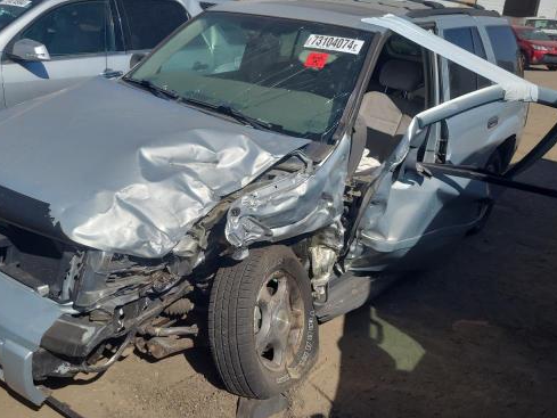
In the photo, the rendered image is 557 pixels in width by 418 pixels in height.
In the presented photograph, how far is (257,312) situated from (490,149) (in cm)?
290

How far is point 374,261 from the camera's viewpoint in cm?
361

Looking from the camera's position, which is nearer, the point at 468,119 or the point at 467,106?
the point at 467,106

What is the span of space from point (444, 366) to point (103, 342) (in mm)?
2146

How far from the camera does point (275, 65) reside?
3.66m

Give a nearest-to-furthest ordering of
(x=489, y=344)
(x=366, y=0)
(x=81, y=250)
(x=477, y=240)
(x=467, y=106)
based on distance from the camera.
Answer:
1. (x=81, y=250)
2. (x=467, y=106)
3. (x=489, y=344)
4. (x=366, y=0)
5. (x=477, y=240)

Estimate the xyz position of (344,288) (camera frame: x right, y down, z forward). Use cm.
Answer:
(42, 51, 360)

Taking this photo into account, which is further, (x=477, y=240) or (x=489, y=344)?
(x=477, y=240)

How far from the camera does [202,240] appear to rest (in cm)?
258

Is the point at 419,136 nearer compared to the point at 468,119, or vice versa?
the point at 419,136

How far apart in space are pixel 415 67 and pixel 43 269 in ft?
9.20

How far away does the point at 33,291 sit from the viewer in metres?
2.46

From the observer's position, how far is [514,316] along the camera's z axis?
164 inches

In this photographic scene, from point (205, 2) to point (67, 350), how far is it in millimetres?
5273

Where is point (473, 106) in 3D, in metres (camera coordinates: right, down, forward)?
(1.09, -0.58, 3.17)

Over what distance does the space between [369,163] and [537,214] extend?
2.87 metres

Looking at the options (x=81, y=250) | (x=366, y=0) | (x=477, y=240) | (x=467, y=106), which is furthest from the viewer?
(x=477, y=240)

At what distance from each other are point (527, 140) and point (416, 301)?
6257 millimetres

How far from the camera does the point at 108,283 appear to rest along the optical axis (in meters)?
2.39

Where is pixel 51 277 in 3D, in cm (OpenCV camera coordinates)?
(-105, 32, 256)

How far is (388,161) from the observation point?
326 centimetres

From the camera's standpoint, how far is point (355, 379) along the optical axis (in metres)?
3.33

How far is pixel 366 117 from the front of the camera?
428 centimetres
